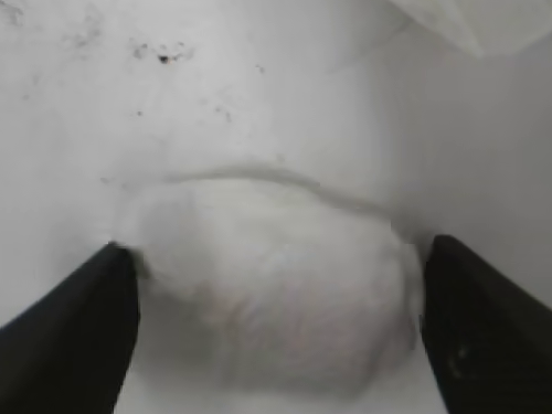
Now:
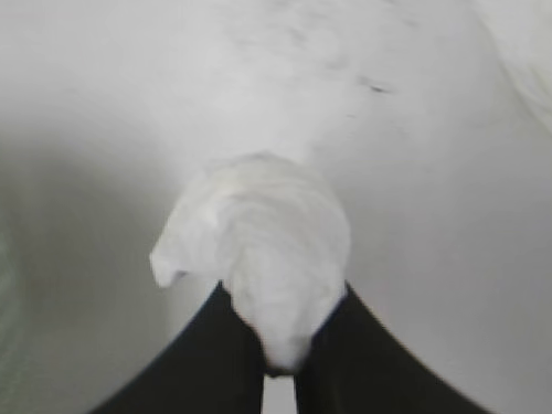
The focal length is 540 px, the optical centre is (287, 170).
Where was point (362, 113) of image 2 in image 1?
[109, 116]
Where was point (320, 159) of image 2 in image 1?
[81, 212]
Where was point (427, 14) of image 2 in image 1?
out of view
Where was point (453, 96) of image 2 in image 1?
[243, 34]
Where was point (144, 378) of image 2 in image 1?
on the gripper
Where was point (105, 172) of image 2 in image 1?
out of view
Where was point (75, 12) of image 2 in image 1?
out of view
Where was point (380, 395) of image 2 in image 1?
on the gripper
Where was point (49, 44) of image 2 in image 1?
out of view
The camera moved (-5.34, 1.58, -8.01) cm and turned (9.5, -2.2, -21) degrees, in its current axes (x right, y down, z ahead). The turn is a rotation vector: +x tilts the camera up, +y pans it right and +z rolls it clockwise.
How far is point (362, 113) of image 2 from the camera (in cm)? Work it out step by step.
Same point in image 1: (109, 116)
Lens distortion: small
Corrected for the turn = (109, 116) rotated by (-9.5, 2.2, 21) degrees = (148, 149)
Parallax in x = 148 - 362 = -214 px
Pixels from centre = 148 - 287 = -139 px
Depth = (focal length * move right - pixels from centre * move ahead) / parallax = (540 * (-5.34) - (-139) * (-8.01)) / (-214) = (-2883.6 - 1113.39) / (-214) = -3996.99 / (-214) = 18.7 cm
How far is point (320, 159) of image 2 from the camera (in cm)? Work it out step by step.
Same point in image 1: (81, 212)
Lens distortion: small
Corrected for the turn = (81, 212) rotated by (-9.5, 2.2, 21) degrees = (84, 227)
Parallax in x = 84 - 320 = -236 px
Pixels from centre = 84 - 287 = -203 px
Depth = (focal length * move right - pixels from centre * move ahead) / parallax = (540 * (-5.34) - (-203) * (-8.01)) / (-236) = (-2883.6 - 1626.03) / (-236) = -4509.63 / (-236) = 19.1 cm
